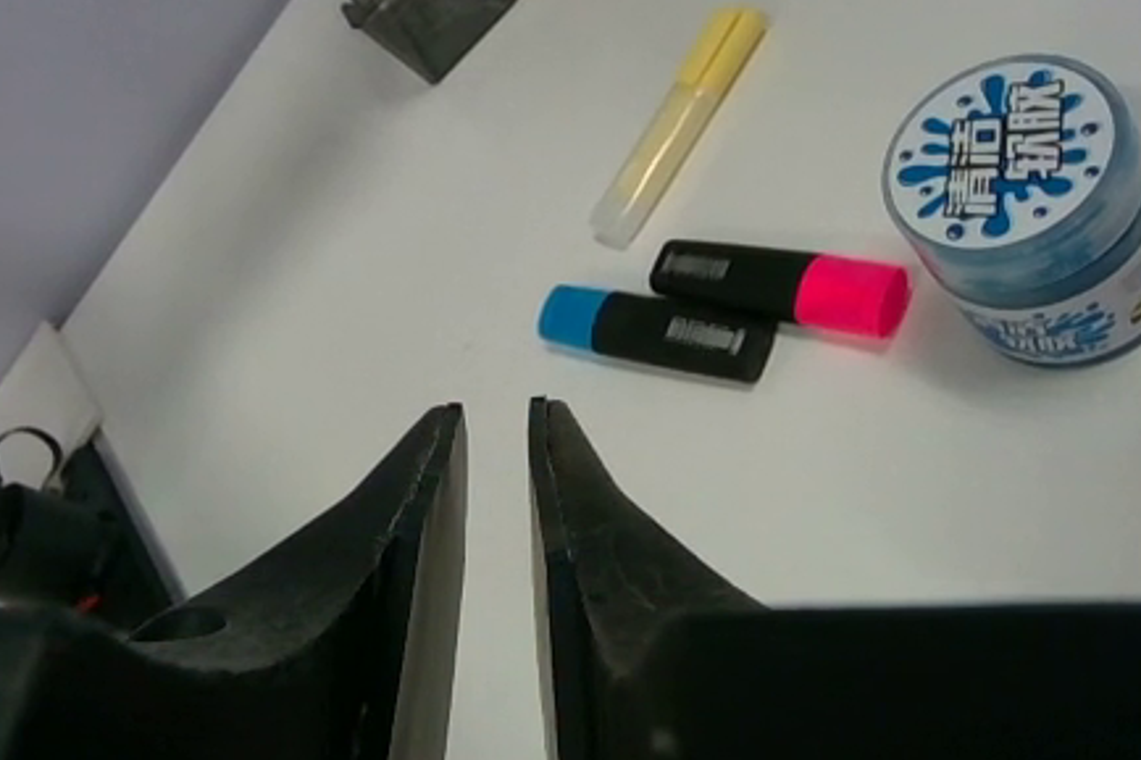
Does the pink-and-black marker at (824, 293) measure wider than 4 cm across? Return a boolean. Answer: false
